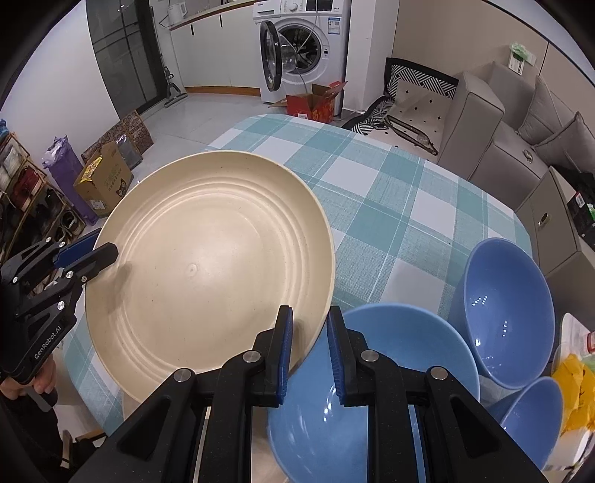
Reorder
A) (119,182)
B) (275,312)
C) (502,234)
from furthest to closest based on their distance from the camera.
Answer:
(119,182), (502,234), (275,312)

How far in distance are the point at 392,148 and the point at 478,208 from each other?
0.205m

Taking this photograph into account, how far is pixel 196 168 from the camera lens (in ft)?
0.553

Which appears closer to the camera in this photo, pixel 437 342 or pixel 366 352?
pixel 366 352

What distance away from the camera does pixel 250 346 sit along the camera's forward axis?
132 millimetres

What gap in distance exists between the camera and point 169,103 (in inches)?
62.16

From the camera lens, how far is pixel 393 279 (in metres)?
0.268

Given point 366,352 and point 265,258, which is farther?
point 265,258

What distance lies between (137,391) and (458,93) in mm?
1573

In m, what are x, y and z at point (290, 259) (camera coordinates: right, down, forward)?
(-0.012, 0.002, 0.153)

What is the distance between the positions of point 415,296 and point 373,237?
96mm

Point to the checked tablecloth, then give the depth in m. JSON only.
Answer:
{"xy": [390, 222], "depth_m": 0.308}

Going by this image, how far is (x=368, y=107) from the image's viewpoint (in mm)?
1224

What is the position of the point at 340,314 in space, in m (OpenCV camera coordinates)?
(0.016, 0.028, 0.110)

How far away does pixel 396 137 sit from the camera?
1.178 meters

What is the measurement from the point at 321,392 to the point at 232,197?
186 mm

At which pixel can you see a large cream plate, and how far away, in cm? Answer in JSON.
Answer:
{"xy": [208, 268], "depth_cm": 15.5}

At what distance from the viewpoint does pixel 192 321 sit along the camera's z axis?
0.139 m

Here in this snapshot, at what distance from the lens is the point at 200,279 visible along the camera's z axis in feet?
0.497
